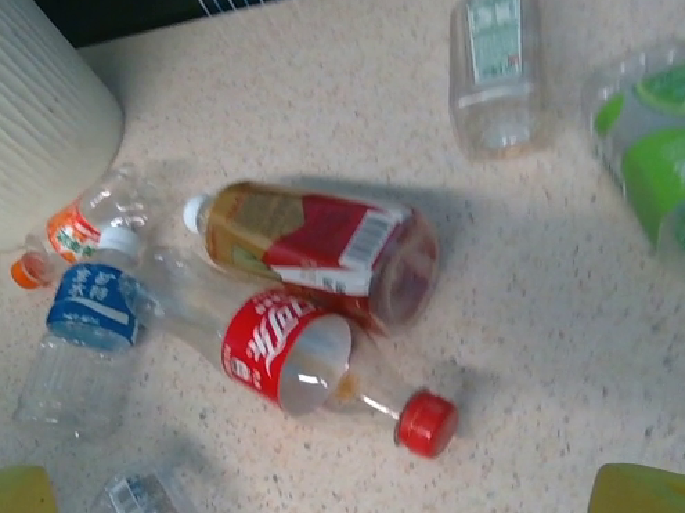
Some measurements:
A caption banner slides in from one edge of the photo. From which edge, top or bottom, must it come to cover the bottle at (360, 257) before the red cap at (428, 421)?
top

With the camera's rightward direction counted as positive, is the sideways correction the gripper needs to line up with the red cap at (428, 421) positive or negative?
positive

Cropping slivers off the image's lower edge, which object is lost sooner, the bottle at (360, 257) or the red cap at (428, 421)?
the red cap

